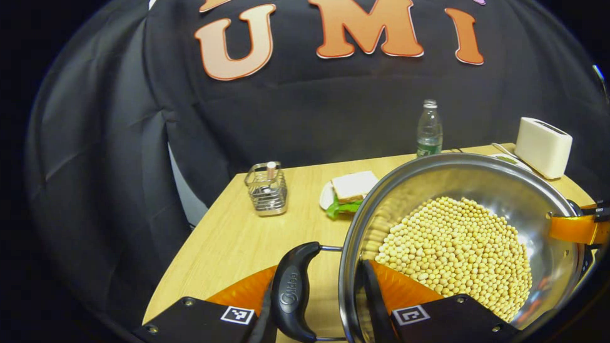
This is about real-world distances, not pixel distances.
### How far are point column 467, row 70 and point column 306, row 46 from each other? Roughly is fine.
556 millimetres

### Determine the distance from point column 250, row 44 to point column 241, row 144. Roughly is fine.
435 millimetres

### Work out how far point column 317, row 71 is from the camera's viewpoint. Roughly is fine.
568 millimetres

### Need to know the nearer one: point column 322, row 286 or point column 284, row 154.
Point column 322, row 286

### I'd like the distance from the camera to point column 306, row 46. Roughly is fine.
522 millimetres

